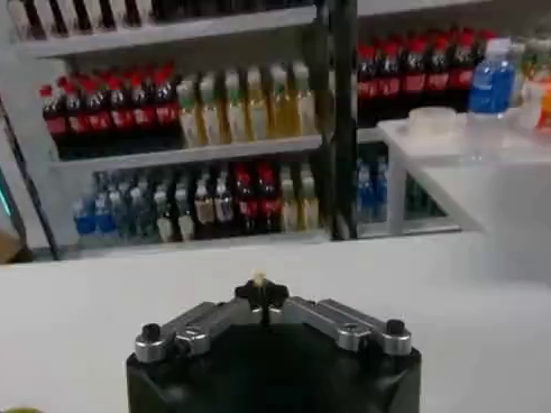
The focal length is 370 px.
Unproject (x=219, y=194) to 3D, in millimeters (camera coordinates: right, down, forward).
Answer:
(-188, -39, 1230)

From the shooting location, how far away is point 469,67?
1120mm

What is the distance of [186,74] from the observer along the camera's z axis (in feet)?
4.481

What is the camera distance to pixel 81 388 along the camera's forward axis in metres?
0.315

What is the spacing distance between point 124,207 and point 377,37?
40.41 inches

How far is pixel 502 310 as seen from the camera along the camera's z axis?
1.198 ft

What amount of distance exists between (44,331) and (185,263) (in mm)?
177

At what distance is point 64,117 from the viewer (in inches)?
44.68

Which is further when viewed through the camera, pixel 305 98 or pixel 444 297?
pixel 305 98

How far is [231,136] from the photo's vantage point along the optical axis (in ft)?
3.836

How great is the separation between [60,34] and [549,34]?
149.6 centimetres

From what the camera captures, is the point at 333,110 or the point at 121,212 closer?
the point at 333,110

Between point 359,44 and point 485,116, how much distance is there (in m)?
0.587

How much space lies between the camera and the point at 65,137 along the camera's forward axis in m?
1.167

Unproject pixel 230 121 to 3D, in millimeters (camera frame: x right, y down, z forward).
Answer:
(-140, -261, 1149)

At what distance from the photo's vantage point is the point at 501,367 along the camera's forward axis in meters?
0.308

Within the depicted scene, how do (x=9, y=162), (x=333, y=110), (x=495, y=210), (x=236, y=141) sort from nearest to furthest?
(x=495, y=210) < (x=333, y=110) < (x=236, y=141) < (x=9, y=162)

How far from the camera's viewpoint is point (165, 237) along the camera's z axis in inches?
50.44

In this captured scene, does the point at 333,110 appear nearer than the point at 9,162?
Yes

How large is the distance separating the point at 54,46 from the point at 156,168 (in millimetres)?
524

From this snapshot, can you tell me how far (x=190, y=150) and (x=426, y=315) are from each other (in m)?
0.935

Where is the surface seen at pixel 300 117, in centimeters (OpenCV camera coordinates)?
(7.4, -27.3, 115.1)

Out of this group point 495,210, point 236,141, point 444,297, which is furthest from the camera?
point 236,141
